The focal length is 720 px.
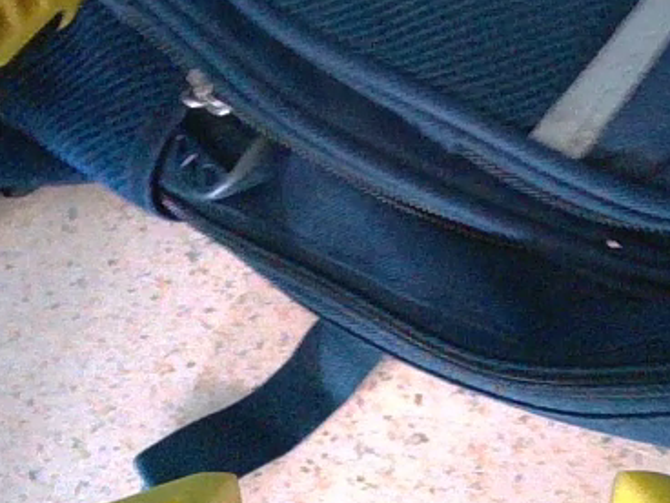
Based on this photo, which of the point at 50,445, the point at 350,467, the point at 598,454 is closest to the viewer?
the point at 598,454

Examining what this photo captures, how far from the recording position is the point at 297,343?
0.241 metres

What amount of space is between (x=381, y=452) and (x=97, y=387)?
0.122 meters

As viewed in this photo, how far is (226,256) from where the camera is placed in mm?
259

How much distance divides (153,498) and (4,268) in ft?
0.849

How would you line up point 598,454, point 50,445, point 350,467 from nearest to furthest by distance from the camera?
1. point 598,454
2. point 350,467
3. point 50,445

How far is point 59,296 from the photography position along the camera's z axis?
0.980 ft

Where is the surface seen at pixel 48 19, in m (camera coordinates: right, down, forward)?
(-0.075, -0.061, 0.196)

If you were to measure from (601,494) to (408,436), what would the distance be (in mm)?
59

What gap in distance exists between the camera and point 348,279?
0.182m

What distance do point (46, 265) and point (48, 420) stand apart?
0.062m

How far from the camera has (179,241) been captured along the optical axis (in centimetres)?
27.0

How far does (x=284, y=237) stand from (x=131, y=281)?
111 mm

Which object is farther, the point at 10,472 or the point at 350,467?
the point at 10,472

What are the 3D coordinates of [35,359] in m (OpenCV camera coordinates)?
(-0.120, 0.044, 0.302)

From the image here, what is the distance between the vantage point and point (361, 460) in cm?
22.7

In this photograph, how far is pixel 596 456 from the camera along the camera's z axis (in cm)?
19.1

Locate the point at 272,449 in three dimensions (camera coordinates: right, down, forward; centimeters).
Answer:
(-2.0, 6.5, 24.0)

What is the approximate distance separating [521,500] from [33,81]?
0.182 metres

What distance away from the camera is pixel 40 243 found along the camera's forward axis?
30.6cm

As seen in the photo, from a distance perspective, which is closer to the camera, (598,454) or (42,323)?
(598,454)

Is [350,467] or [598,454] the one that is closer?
[598,454]

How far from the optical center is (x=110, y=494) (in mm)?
277
